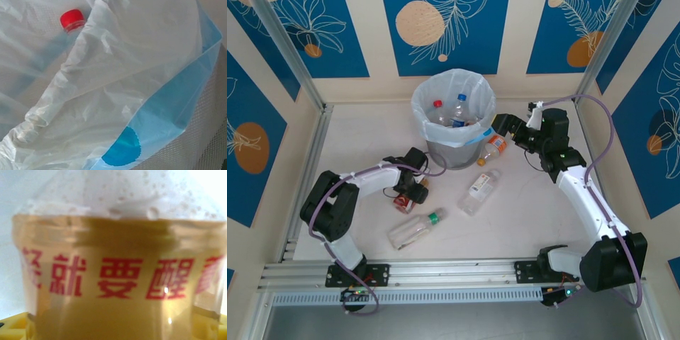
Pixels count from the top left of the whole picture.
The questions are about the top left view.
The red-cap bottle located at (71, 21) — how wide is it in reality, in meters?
approx. 0.03 m
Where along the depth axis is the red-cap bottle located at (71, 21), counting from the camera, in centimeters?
approx. 36 cm
